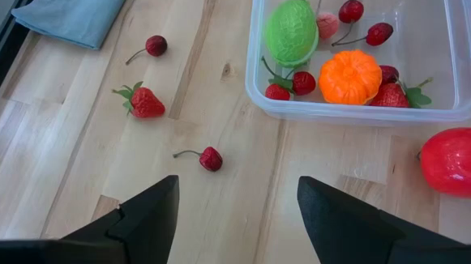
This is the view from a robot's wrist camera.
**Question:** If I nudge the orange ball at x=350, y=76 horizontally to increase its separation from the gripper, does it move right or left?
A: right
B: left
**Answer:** A

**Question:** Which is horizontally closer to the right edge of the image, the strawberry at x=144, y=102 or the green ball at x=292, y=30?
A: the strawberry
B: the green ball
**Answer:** B

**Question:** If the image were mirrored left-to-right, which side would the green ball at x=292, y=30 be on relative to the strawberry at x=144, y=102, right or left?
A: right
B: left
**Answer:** B

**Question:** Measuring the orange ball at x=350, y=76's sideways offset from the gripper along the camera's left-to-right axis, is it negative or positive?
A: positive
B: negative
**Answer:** A

